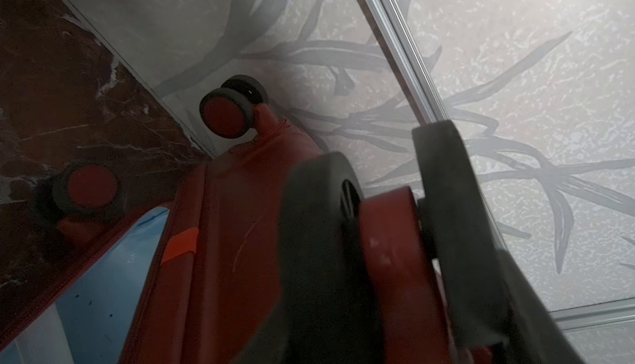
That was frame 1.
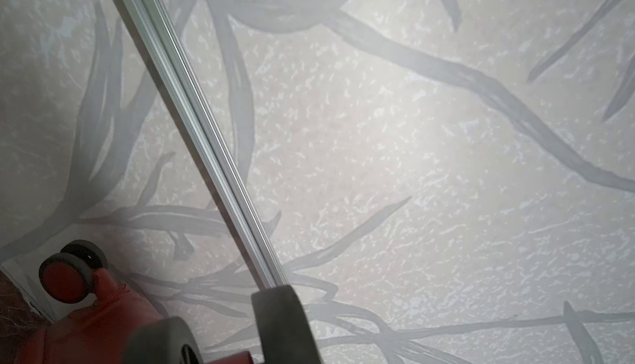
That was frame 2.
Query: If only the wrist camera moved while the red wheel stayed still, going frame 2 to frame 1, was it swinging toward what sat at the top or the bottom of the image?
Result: the bottom
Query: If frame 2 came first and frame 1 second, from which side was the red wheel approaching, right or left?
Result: left
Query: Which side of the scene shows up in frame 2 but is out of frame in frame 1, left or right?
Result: right
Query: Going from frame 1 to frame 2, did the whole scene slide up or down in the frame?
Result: down
